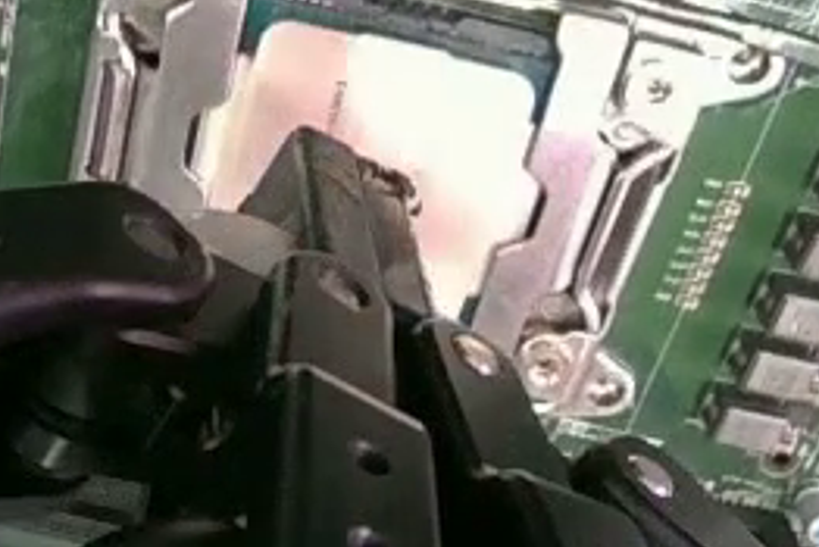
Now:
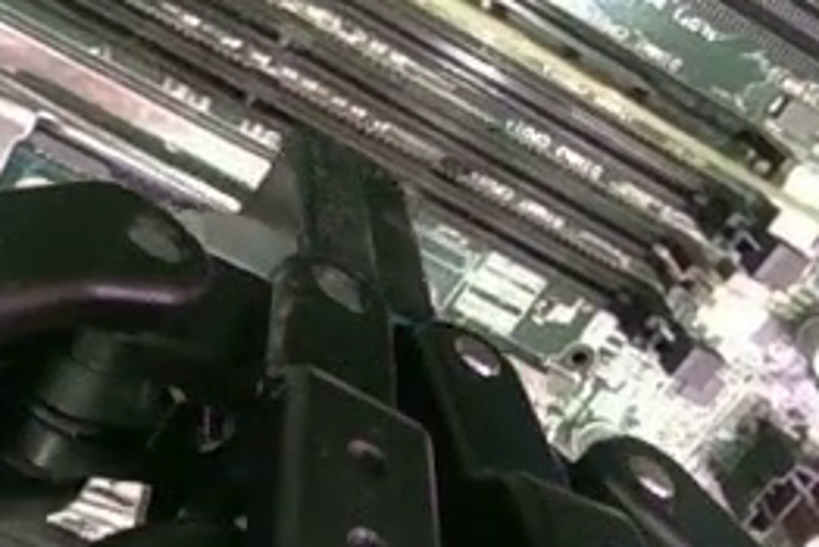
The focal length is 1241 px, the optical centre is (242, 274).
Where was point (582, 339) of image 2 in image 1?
out of view
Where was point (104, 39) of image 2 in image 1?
out of view
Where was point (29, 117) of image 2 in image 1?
out of view
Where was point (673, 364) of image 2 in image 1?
out of view
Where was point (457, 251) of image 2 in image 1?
out of view
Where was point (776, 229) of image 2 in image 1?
out of view
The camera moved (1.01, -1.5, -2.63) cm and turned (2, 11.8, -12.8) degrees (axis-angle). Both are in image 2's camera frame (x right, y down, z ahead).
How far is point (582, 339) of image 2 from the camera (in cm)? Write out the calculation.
Match in image 1: out of view, so can't triangulate
Estimated depth ≈ 21.3 cm
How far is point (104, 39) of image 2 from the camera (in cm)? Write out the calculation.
Match in image 1: out of view, so can't triangulate
Estimated depth ≈ 18.7 cm
